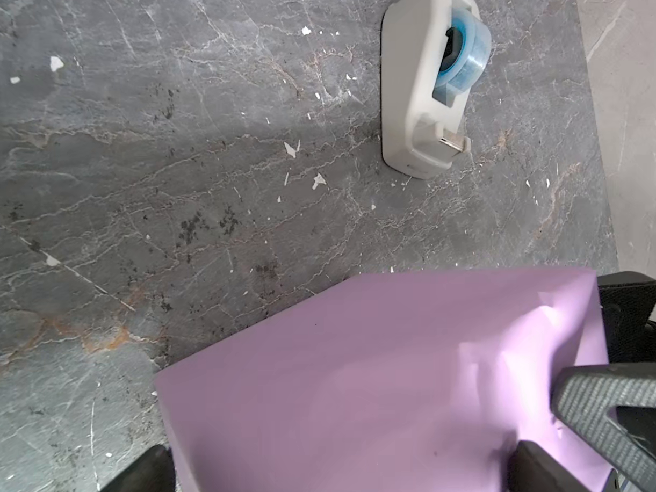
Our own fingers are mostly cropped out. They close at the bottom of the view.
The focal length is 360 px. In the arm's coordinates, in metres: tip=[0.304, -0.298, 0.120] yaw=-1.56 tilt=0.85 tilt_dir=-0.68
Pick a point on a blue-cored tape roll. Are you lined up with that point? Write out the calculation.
Blue-cored tape roll: pixel (463, 69)
Where the gripper would land if lowered vertically: (339, 469)
Gap right in the picture ≈ 0.132 m
Gap up in the picture ≈ 0.188 m
Picture right, in the arm's axes = (cos(yaw), sin(yaw)) = (cos(-1.56), sin(-1.56)) = (0.011, -1.000)
Picture up, in the arm's axes = (-sin(yaw), cos(yaw)) = (1.000, 0.011)
Move = gap right × picture right + gap up × picture up = 0.132 × (0.011, -1.000) + 0.188 × (1.000, 0.011) = (0.189, -0.130) m
New position = tip + move = (0.304, -0.298) + (0.189, -0.130) = (0.493, -0.428) m
Distance to move = √(0.189² + (-0.130)²) = 0.229 m
Lined up (within 0.02 m)? 0.229 ≥ 0.02, so no
